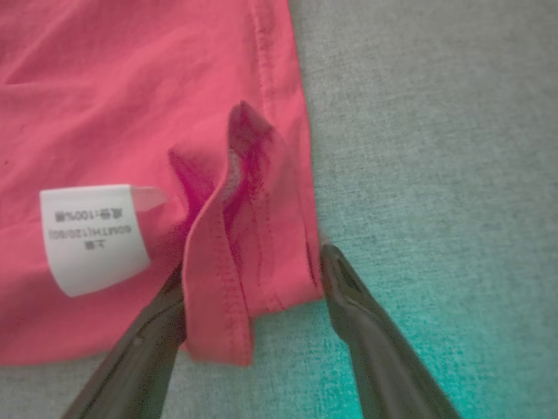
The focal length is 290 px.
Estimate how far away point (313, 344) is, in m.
0.094
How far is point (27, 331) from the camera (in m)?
0.097
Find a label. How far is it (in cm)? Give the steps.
Position in the image: (93, 235)
Endpoints: (81, 187), (105, 287)
Size in pixels = sqrt((105 - 81)**2 + (287 - 187)**2) = 103 px
Real size ~ 3.0 cm
Distance from the camera = focal length * real size / size in pixels = 290 * 3.0 / 103 = 8.4 cm
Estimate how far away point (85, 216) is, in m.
0.078
